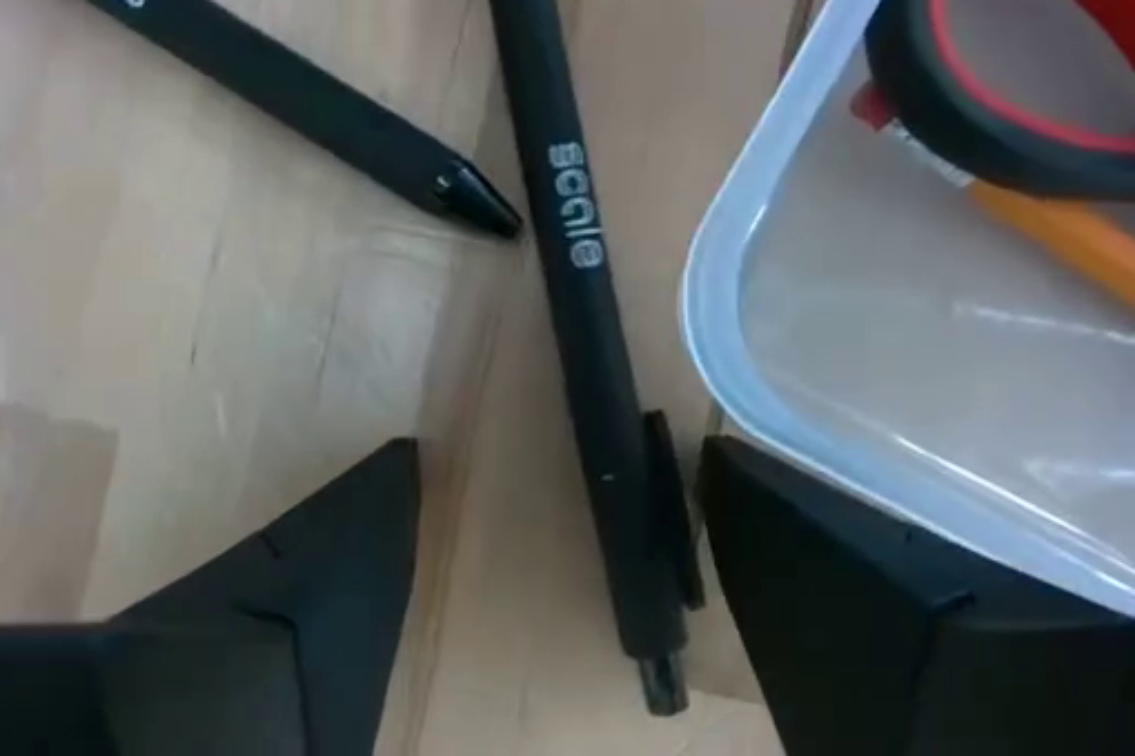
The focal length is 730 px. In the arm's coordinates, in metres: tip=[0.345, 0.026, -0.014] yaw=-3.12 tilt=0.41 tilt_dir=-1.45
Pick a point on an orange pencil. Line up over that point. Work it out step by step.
Orange pencil: at (1104, 256)
Spot straight below the gripper: (577, 477)
Offset right in the picture ≈ 0.072 m
Offset up in the picture ≈ 0.031 m
Picture right, in the arm's axes = (cos(yaw), sin(yaw)) = (cos(-3.12), sin(-3.12)) = (-1.000, -0.022)
Picture up, in the arm's axes = (-sin(yaw), cos(yaw)) = (0.022, -1.000)
Move = offset right × picture right + offset up × picture up = 0.072 × (-1.000, -0.022) + 0.031 × (0.022, -1.000) = (-0.071, -0.033) m
Target = tip + move = (0.345, 0.026) + (-0.071, -0.033) = (0.274, -0.007) m
Length of the move = √((-0.071)² + (-0.033)²) = 0.078 m
Lined up already (within 0.02 m)? 0.078 ≥ 0.02, so no
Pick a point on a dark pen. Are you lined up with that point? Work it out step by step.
Dark pen: at (577, 290)
Spot straight below the gripper: (577, 477)
Offset right in the picture ≈ 0.000 m
Offset up in the picture ≈ 0.027 m
Picture right, in the arm's axes = (cos(yaw), sin(yaw)) = (cos(-3.12), sin(-3.12)) = (-1.000, -0.022)
Picture up, in the arm's axes = (-sin(yaw), cos(yaw)) = (0.022, -1.000)
Move = offset right × picture right + offset up × picture up = 0.000 × (-1.000, -0.022) + 0.027 × (0.022, -1.000) = (0.001, -0.027) m
Target = tip + move = (0.345, 0.026) + (0.001, -0.027) = (0.346, -0.001) m
Length of the move = √(0.001² + (-0.027)²) = 0.027 m
Lined up (within 0.02 m)? 0.027 ≥ 0.02, so no
